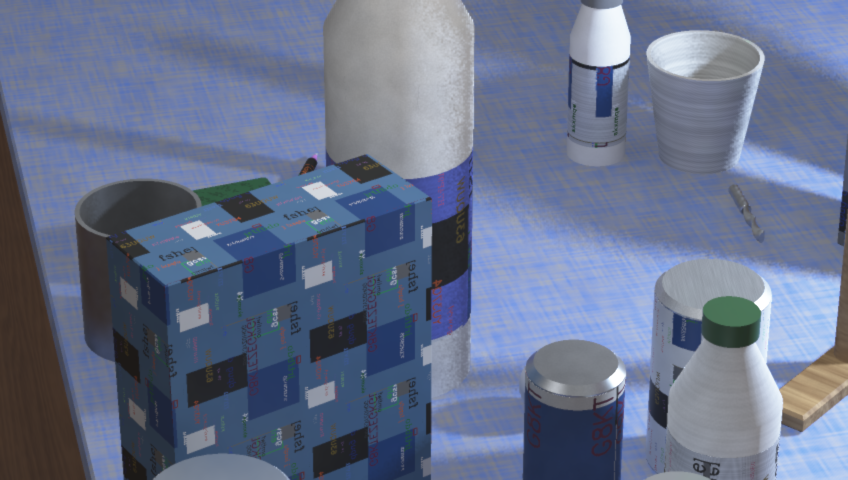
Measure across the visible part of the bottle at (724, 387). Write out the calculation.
True size ≈ 5.5 cm
Edges: (673, 384), (779, 391)
Size in pixels = √((779 - 673)² + (391 - 384)²) = 106 px
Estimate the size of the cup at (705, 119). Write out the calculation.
True size ≈ 10.7 cm
Edges: (705, 30), (705, 173)
Size in pixels = 173 - 30 = 143 px
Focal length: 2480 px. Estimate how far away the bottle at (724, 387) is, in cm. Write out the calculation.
Distance = focal length × true size / size in pixels = 2480 × 5.5 / 106 = 128.7 cm
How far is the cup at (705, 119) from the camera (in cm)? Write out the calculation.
Distance = focal length × true size / size in pixels = 2480 × 10.7 / 143 = 185.6 cm
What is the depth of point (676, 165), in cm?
178.0
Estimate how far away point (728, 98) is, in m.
1.738
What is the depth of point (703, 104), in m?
1.738
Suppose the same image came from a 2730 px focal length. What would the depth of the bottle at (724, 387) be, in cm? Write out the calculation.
Distance = focal length × true size / size in pixels = 2730 × 5.5 / 106 = 141.7 cm
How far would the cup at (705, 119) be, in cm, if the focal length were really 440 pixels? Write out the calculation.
Distance = focal length × true size / size in pixels = 440 × 10.7 / 143 = 32.9 cm
